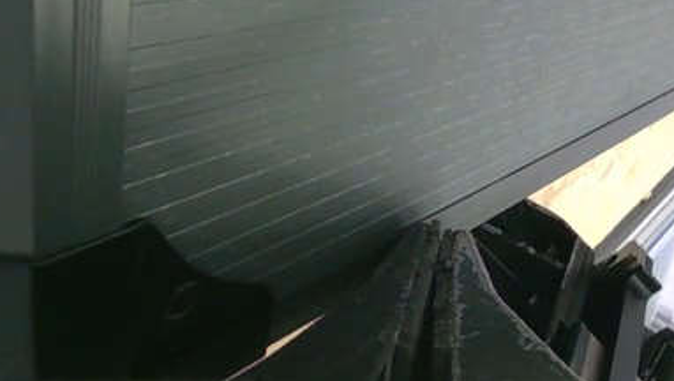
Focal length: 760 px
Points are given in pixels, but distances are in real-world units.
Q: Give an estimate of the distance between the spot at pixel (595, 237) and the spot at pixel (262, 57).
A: ~0.559 metres
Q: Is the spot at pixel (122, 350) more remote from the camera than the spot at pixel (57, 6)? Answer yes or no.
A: Yes
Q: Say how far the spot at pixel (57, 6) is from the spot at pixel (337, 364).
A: That's roughly 0.045 metres.
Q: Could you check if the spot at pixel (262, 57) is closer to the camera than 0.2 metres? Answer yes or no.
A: Yes
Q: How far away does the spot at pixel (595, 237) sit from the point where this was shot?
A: The depth is 0.607 metres.
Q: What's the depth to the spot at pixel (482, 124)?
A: I'd say 0.147 metres.
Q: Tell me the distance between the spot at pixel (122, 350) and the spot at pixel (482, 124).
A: The distance is about 0.077 metres.
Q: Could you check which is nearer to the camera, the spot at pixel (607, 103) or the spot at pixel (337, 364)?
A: Pretty sure it's the spot at pixel (337, 364).
